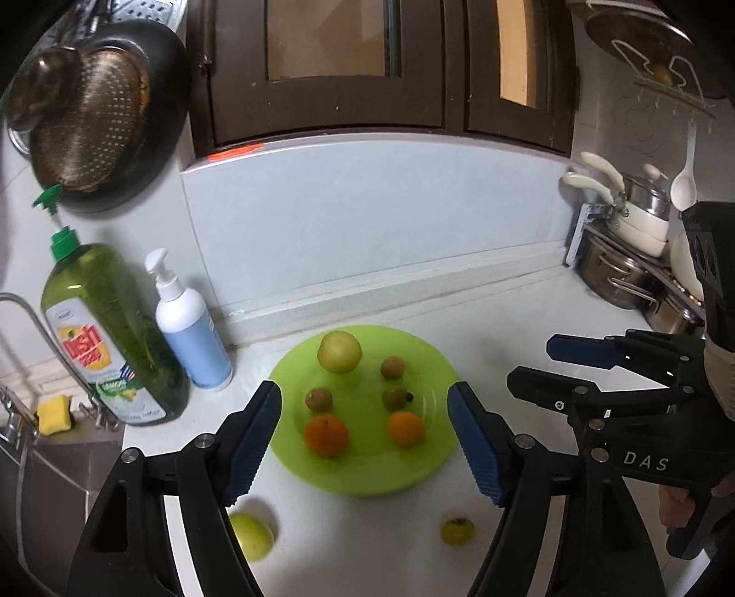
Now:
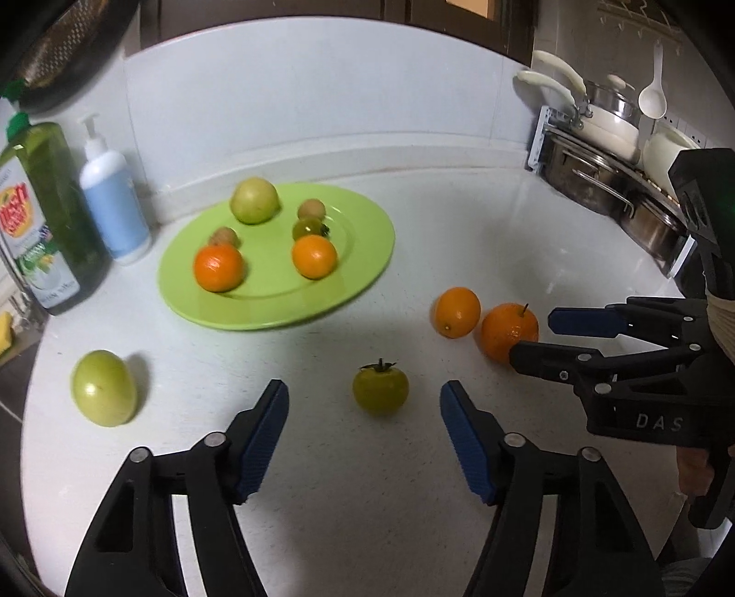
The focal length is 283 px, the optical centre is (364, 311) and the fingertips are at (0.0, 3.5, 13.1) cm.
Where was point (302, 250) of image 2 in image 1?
[395, 423]
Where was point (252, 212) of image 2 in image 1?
[340, 364]
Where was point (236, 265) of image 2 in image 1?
[341, 435]
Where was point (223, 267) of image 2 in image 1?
[331, 439]
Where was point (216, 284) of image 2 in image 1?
[327, 454]
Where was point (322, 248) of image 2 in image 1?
[412, 423]
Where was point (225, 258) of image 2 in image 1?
[331, 430]
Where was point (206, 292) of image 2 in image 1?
[317, 458]
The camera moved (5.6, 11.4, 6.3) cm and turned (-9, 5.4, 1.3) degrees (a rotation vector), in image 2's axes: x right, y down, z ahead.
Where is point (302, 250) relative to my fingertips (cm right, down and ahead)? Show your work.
In image 1: (395, 423)
Lens distortion: too large to triangulate
Depth ~ 20.2 cm
Right of the camera ~ -4.6 cm
Down from the camera ~ -4.6 cm
Offset = (right, down, depth) - fingertips = (-4.6, -4.6, 20.2) - (0.0, 3.5, 13.1) = (-4.6, -8.1, 7.1) cm
Between the fingers? no
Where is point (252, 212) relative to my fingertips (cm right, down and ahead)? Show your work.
In image 1: (340, 364)
Lens distortion: too large to triangulate
Depth ~ 25.5 cm
Right of the camera ~ -11.1 cm
Down from the camera ~ -9.9 cm
Offset = (right, down, depth) - fingertips = (-11.1, -9.9, 25.5) - (0.0, 3.5, 13.1) = (-11.1, -13.4, 12.4) cm
Between the fingers? no
